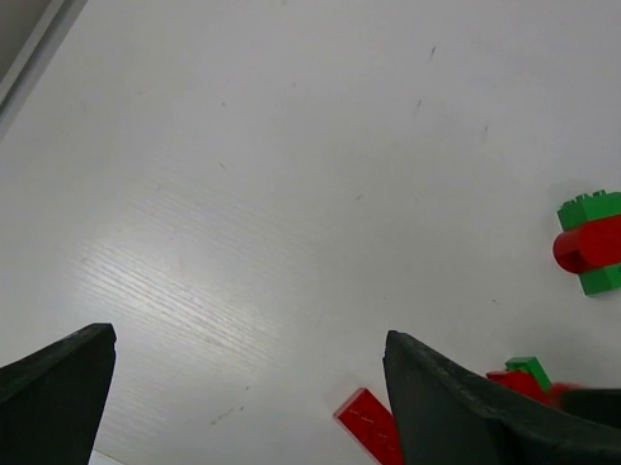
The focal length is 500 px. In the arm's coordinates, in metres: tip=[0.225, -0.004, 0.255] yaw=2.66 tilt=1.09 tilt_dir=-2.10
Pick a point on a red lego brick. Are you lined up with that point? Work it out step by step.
Red lego brick: pixel (363, 416)
Where the gripper would land if it went straight down: (227, 369)
Error right in the picture ≈ 0.102 m
Error up in the picture ≈ -0.034 m
Picture right, in the arm's axes = (cos(yaw), sin(yaw)) = (cos(2.66), sin(2.66)) = (-0.886, 0.463)
Picture up, in the arm's axes = (-sin(yaw), cos(yaw)) = (-0.463, -0.886)
Move = error right × picture right + error up × picture up = 0.102 × (-0.886, 0.463) + (-0.034) × (-0.463, -0.886) = (-0.075, 0.077) m
Target = tip + move = (0.225, -0.004) + (-0.075, 0.077) = (0.150, 0.073) m
Distance to move = √((-0.075)² + 0.077²) = 0.107 m
Lined up (within 0.02 m)? 0.107 ≥ 0.02, so no
